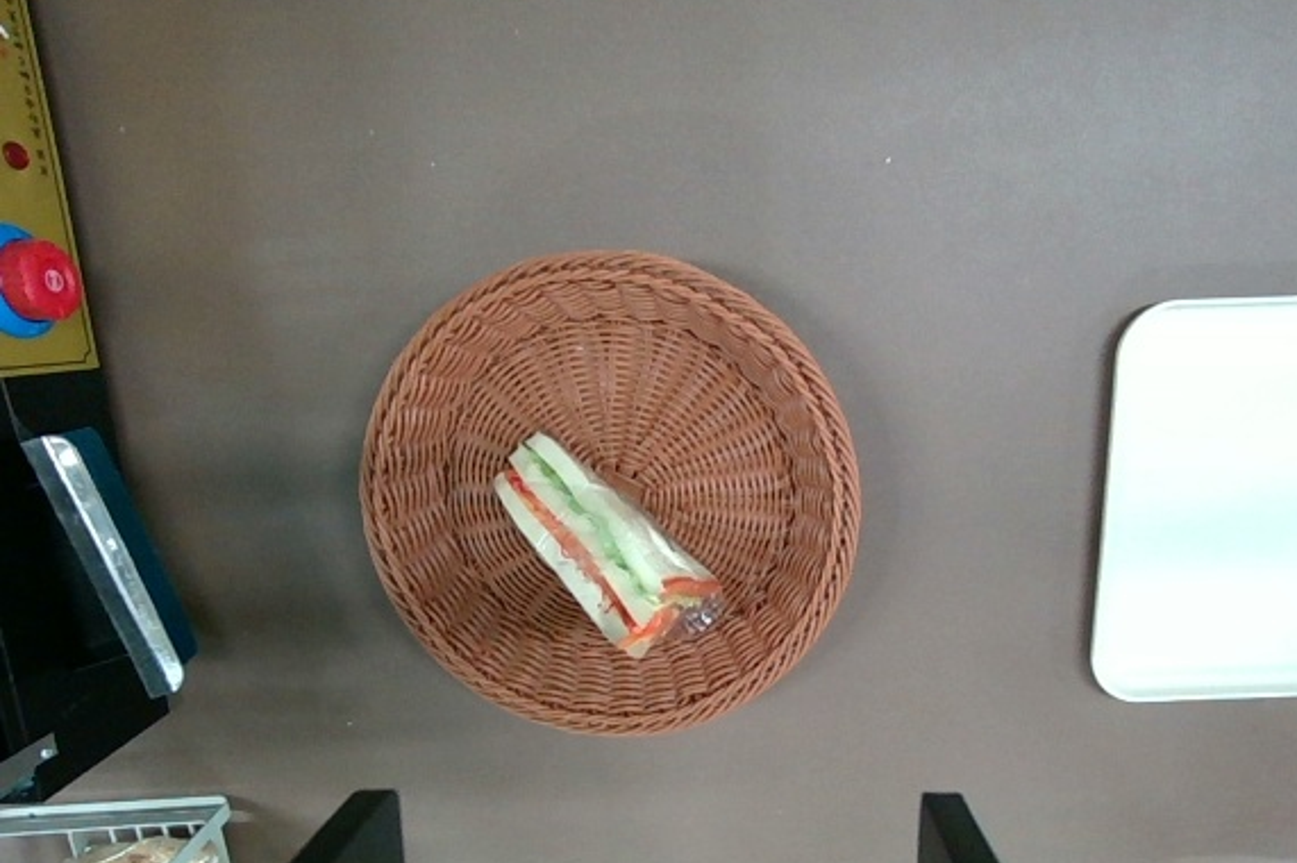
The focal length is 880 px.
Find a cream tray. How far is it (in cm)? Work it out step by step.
Location: (1273, 491)
Endpoints: (1272, 298), (1272, 696)
Apparent size = 696 - 298 = 398 px
True size: about 26.6 cm
Depth = focal length * true size / apparent size = 880 * 26.6 / 398 = 58.8 cm
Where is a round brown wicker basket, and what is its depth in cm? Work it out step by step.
Location: (455, 421)
Endpoints: (360, 493), (859, 493)
Apparent size = 859 - 360 = 499 px
True size: about 29.0 cm
Depth = focal length * true size / apparent size = 880 * 29.0 / 499 = 51.1 cm
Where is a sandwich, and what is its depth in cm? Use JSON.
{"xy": [603, 548], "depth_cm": 47.7}
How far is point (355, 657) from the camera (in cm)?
60.2
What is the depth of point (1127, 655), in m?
0.59
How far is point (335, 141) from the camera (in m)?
0.51
